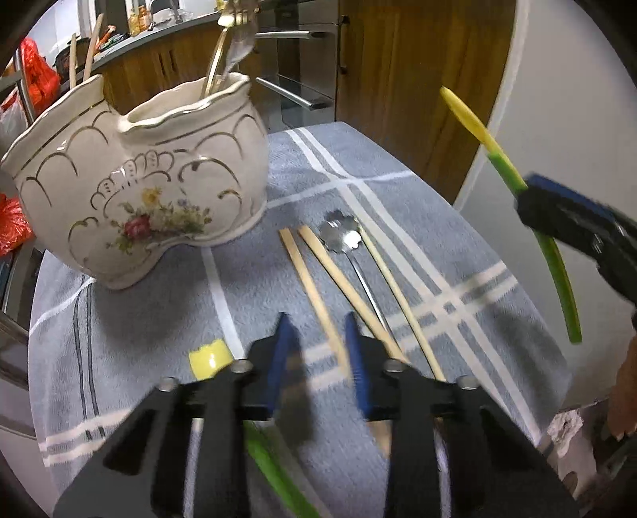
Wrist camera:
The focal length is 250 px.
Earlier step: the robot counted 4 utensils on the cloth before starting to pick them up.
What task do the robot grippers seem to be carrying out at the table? They seem to be sorting utensils and putting them into the ceramic holder.
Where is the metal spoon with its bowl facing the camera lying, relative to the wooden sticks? It is lying on the cloth among the wooden sticks.
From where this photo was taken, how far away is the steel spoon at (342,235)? 6.2 in
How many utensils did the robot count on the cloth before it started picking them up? 4 utensils
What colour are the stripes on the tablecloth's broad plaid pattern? White
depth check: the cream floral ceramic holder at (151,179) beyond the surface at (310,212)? No
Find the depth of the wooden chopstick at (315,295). 5.5 in
